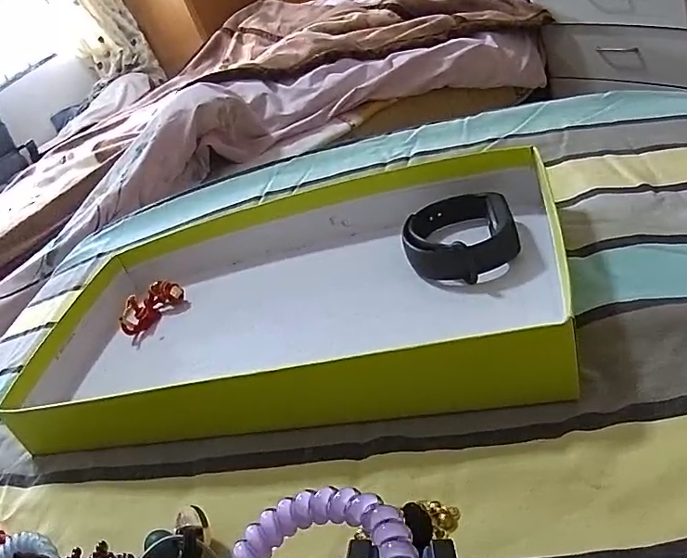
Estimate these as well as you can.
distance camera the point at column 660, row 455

Approximately 148mm.

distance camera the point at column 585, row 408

Approximately 174mm.

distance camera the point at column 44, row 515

Approximately 227mm.

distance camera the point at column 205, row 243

Approximately 356mm.

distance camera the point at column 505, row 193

Approximately 291mm.

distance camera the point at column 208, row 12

Approximately 2280mm.

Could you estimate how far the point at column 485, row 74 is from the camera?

Approximately 1127mm.

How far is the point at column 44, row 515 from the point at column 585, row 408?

Approximately 240mm.

